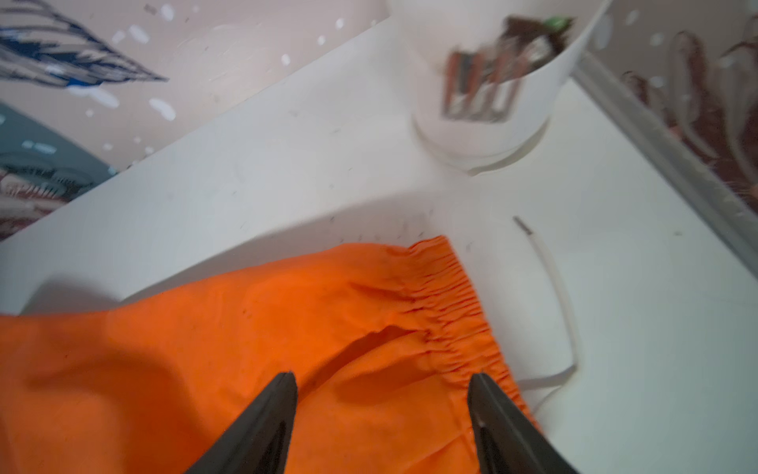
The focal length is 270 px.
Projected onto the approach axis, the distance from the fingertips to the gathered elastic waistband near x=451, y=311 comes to 7.2 cm.
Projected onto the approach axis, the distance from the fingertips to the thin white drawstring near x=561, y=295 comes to 9.7 cm.
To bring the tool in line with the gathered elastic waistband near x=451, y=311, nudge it right.
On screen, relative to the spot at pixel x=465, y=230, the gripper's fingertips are lower.
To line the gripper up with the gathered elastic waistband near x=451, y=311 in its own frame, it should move 4.6 cm right and 3.2 cm down.
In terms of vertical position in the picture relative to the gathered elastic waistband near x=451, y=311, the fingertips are further down.
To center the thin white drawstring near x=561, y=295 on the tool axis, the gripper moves 13.5 cm right and 3.9 cm down.
